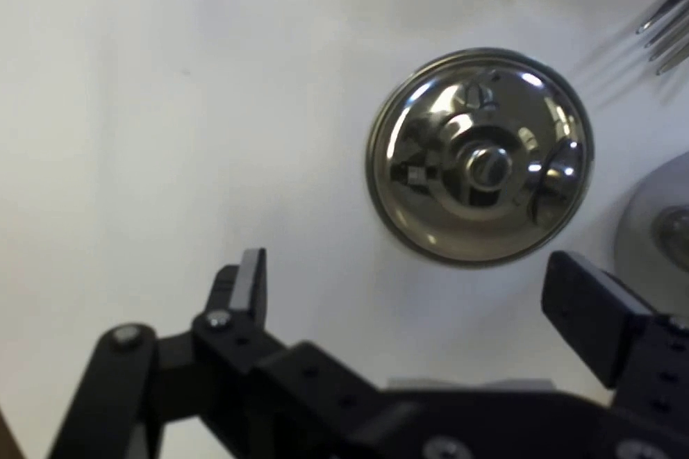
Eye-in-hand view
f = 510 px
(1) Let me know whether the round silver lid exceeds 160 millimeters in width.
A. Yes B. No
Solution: B. No
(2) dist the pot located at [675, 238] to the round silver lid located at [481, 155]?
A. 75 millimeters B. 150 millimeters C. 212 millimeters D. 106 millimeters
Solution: A. 75 millimeters
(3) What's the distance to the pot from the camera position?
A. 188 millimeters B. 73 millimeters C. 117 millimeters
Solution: A. 188 millimeters
